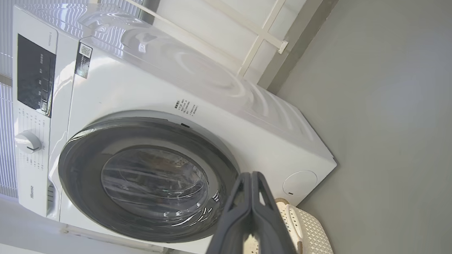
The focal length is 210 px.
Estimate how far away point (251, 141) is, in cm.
49.6
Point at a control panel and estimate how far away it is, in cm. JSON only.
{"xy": [33, 81], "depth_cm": 37.8}
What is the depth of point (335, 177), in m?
0.606
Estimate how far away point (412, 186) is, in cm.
41.4
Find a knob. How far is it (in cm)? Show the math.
Pixel: (27, 142)
Opposite edges: (22, 132), (33, 152)
Size in the image = √((33 − 22)² + (152 − 132)²) = 23 px
Actual size ≈ 4.6 cm
Depth = focal length × actual size / size in the image = 210 × 4.6 / 23 = 42.0 cm
